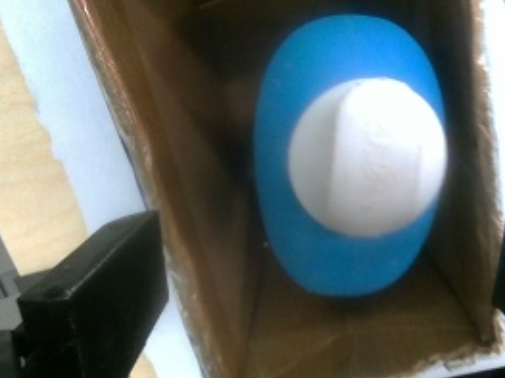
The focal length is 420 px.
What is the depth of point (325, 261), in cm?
11.4
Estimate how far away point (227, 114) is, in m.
0.251
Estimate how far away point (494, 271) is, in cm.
12.1
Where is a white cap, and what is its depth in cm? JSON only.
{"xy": [367, 141], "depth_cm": 8.0}
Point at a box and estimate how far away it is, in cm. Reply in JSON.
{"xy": [292, 346], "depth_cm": 16.7}
